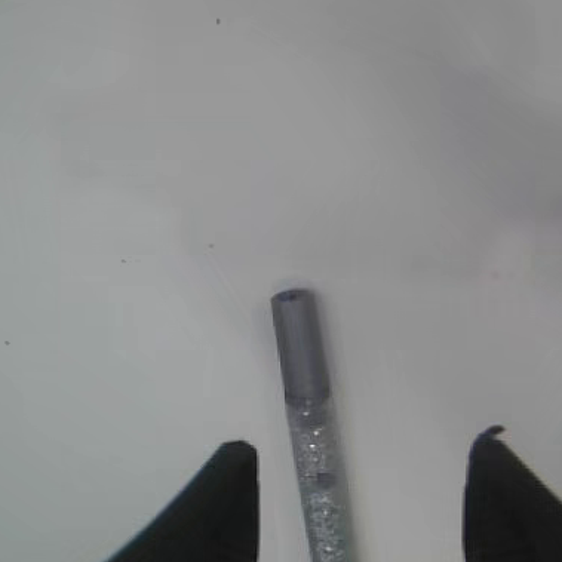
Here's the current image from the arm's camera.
the glitter glue tube forward offset from the fingertips along the tool axis = 3.4 inches
the glitter glue tube lateral offset from jaws = 0.4 inches to the left
